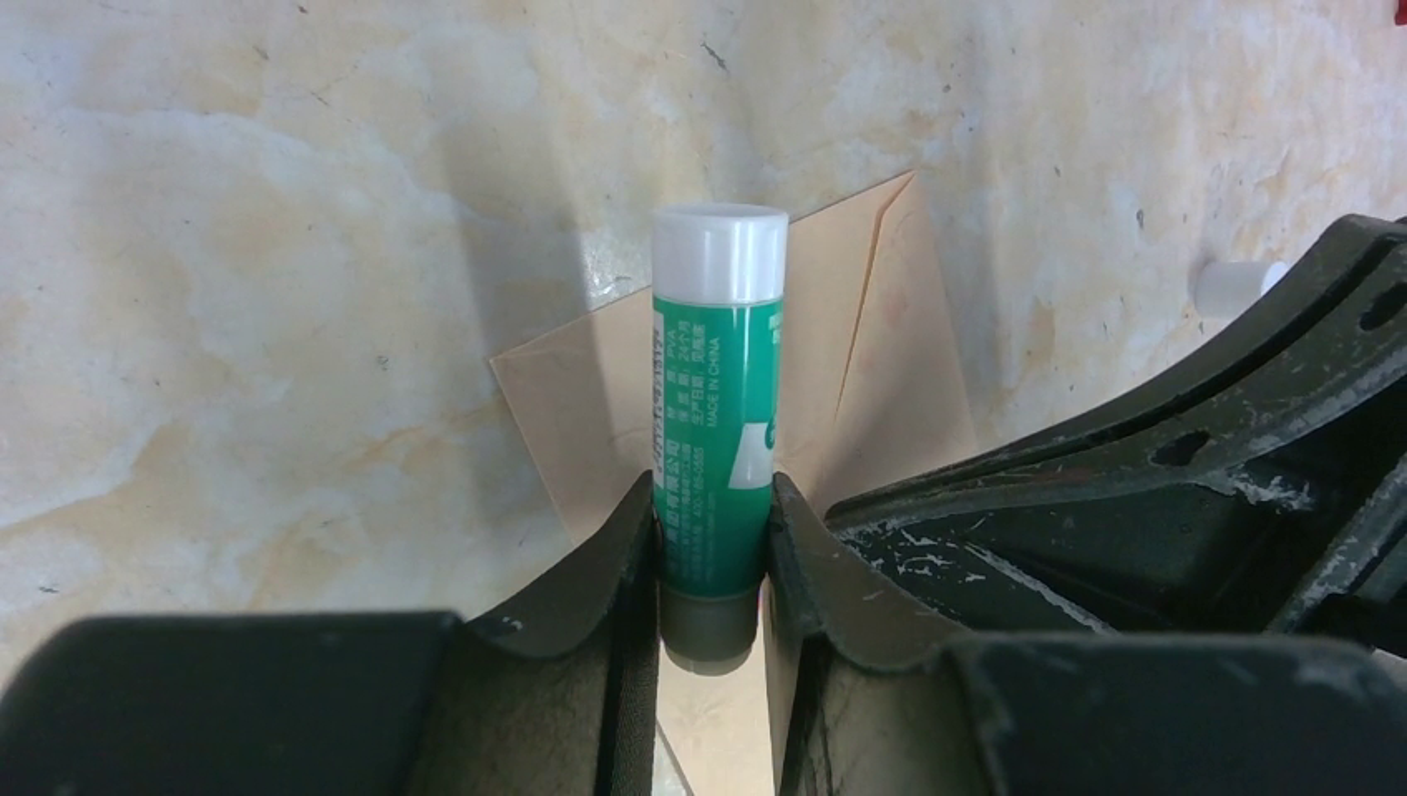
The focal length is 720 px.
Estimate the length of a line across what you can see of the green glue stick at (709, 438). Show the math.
Actual span ≈ 1.8 cm
Edges: (655, 435), (774, 442)
Span in pixels = sqrt((774 - 655)^2 + (442 - 435)^2) = 119 px
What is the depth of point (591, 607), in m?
0.083
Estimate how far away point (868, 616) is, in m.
0.083
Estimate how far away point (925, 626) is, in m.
0.080
